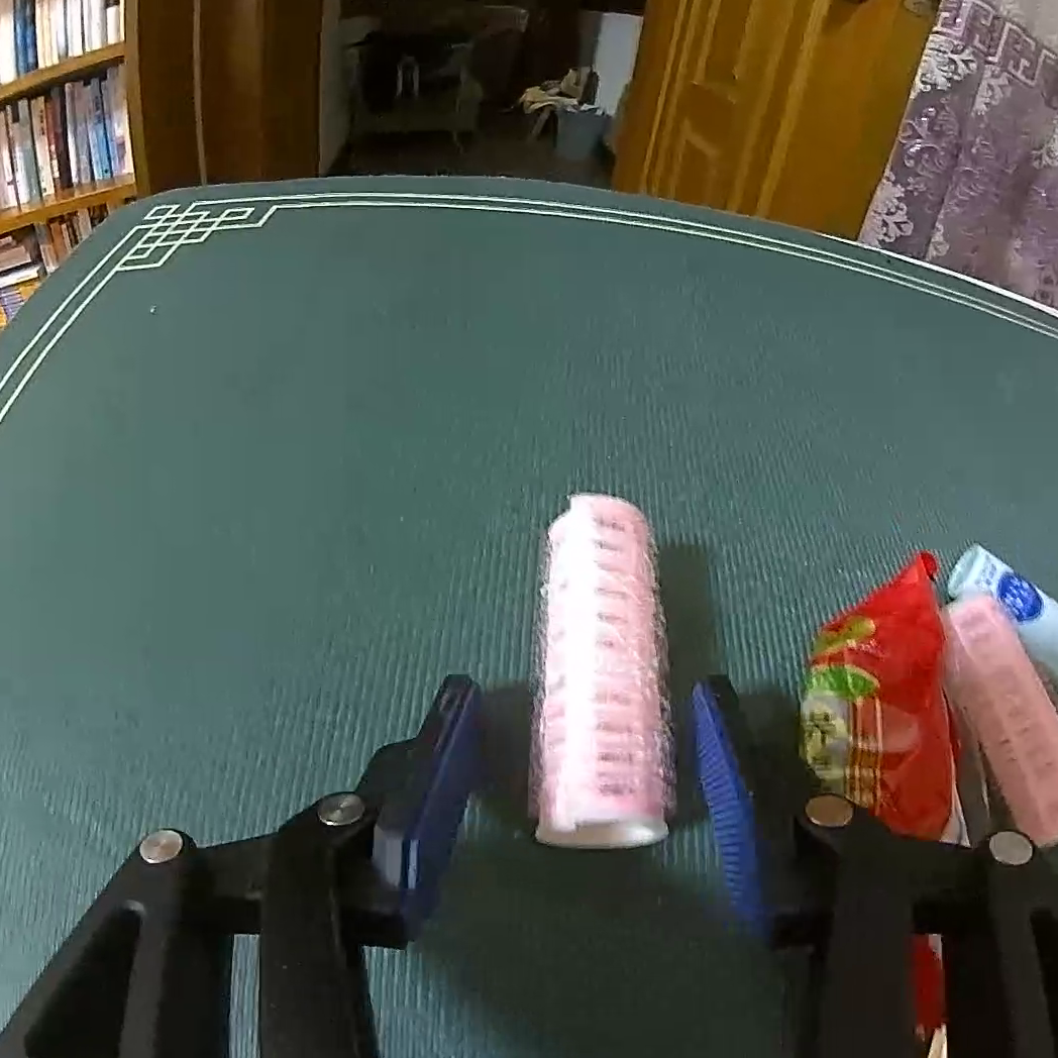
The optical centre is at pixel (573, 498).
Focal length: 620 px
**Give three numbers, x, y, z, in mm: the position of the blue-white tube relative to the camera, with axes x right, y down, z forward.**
(133, 24, 150)

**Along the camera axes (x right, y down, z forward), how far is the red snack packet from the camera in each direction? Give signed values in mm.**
(62, 40, 115)

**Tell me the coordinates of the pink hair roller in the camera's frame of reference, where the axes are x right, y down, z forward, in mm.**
(3, 27, 111)

